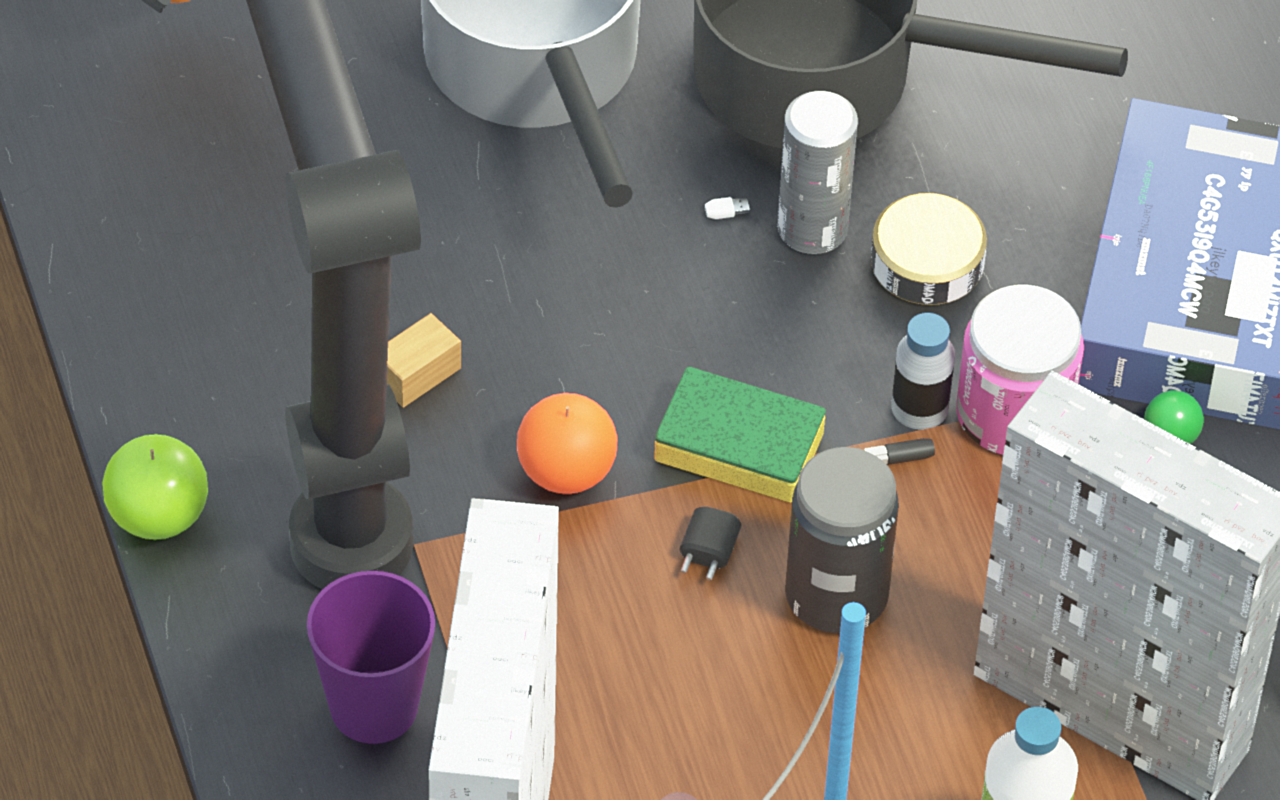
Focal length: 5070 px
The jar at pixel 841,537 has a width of 0.07 meters.
